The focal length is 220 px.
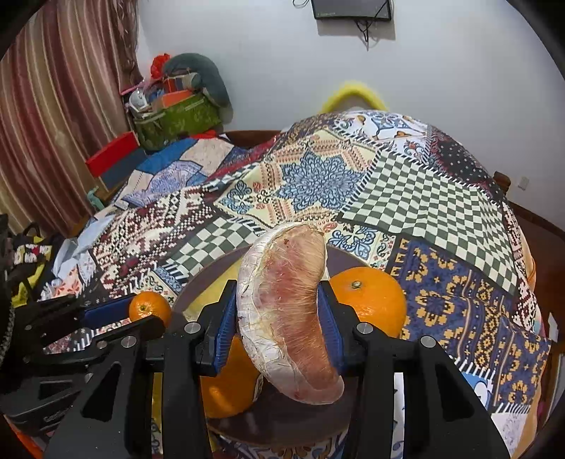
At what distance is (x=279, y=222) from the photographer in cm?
28.0

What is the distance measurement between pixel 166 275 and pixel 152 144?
1574 millimetres

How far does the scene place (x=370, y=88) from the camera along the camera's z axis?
0.920 meters

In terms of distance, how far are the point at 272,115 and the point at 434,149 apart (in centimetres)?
124.3

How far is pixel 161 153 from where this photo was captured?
832 millimetres

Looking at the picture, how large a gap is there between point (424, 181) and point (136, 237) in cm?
44.9

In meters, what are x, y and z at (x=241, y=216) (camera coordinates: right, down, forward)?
(-0.047, -0.024, 0.289)

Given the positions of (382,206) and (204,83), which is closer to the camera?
(382,206)

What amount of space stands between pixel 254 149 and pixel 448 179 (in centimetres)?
43.7

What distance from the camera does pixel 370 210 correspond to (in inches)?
10.00

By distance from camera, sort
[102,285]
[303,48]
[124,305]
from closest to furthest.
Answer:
[124,305] < [102,285] < [303,48]

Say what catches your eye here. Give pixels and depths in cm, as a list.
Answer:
- patchwork cloth (406, 191): 27.6 cm
- green box (177, 122): 117.1 cm
- pomelo wedge (288, 311): 10.2 cm

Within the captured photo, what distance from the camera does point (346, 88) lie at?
3.240ft

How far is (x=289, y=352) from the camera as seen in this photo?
0.093 metres

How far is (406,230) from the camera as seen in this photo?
0.700ft

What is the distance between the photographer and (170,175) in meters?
0.771

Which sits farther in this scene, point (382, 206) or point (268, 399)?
point (382, 206)

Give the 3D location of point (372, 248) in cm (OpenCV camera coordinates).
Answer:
(9.9, 1.5, 21.1)
